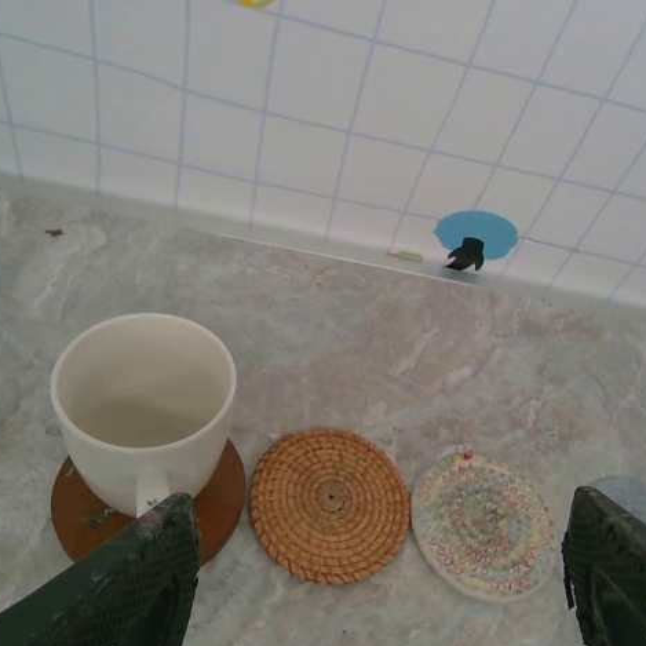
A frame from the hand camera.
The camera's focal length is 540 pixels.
what is distance between the brown coaster at (87, 522) and the woven coaster at (328, 495)
About 14.3 cm
Tell me: the white cup or the woven coaster at (328, 495), which is nearer the camera?
The white cup
Could a parallel gripper set to 20 cm close around the woven coaster at (328, 495)? Write 1 for yes and 0 for no.
1
